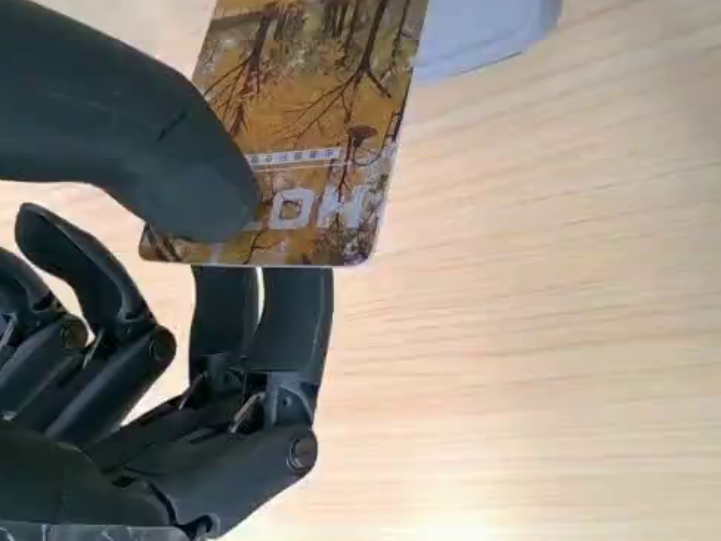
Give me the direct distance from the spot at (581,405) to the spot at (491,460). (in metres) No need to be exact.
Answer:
Around 0.06 m.
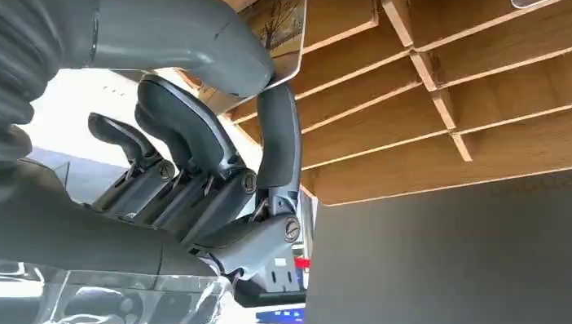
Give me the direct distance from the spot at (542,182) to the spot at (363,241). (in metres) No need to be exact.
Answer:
Around 0.13 m.
